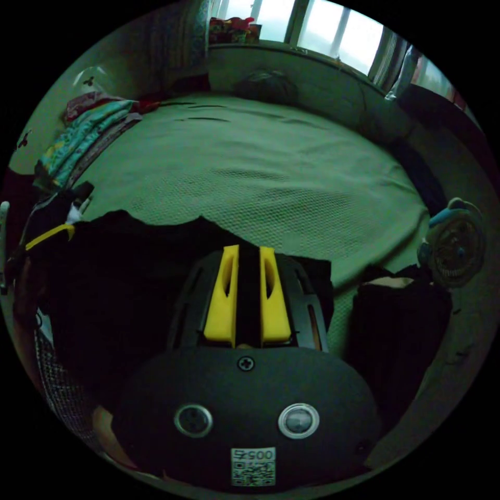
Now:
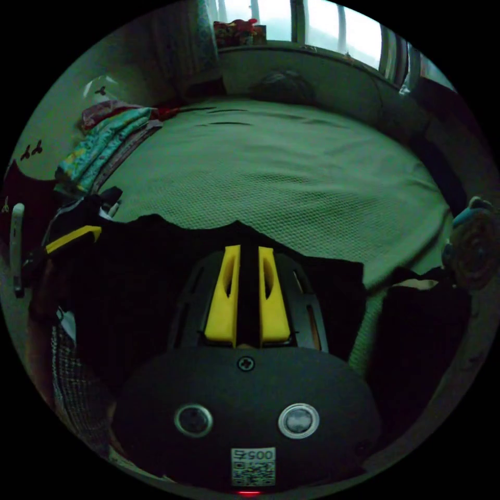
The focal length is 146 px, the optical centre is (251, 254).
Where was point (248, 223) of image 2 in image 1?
[212, 219]
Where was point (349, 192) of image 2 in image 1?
[321, 190]
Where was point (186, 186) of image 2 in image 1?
[155, 181]
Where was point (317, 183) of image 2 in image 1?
[288, 180]
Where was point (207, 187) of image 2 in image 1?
[175, 182]
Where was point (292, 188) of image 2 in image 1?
[261, 185]
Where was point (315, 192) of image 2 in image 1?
[285, 189]
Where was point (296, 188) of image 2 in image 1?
[265, 185]
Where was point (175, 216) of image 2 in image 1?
[142, 211]
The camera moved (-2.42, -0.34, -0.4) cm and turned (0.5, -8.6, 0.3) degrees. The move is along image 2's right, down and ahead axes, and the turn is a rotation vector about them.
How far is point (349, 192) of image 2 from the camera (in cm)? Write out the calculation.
Same point in image 1: (321, 190)
Lens distortion: too large to triangulate
Depth by eye ≈ 28.6 cm
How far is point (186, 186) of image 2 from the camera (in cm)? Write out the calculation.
Same point in image 1: (155, 181)
Lens distortion: too large to triangulate
Depth by eye ≈ 30.9 cm
